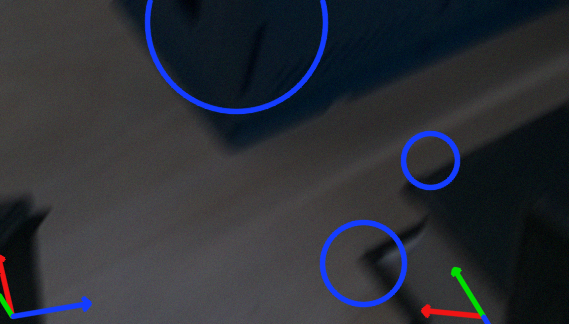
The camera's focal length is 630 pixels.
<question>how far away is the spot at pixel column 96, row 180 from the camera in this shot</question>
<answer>The range from the camera to the spot at pixel column 96, row 180 is 173mm.</answer>
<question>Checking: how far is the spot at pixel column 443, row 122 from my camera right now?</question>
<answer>The range from the camera to the spot at pixel column 443, row 122 is 220mm.</answer>
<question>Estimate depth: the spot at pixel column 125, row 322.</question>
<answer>The spot at pixel column 125, row 322 sits 152mm from the camera.</answer>
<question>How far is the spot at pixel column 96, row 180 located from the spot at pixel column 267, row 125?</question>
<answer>From the spot at pixel column 96, row 180 to the spot at pixel column 267, row 125 it is 54mm.</answer>
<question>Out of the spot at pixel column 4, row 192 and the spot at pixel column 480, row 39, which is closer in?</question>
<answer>Measured from the camera, the closer of the spot at pixel column 4, row 192 and the spot at pixel column 480, row 39 is the spot at pixel column 4, row 192.</answer>
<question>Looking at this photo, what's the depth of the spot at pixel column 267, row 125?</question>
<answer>The camera sees the spot at pixel column 267, row 125 at a depth of 193mm.</answer>
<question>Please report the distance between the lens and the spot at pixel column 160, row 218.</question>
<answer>Relative to the camera, the spot at pixel column 160, row 218 sits at a depth of 172mm.</answer>
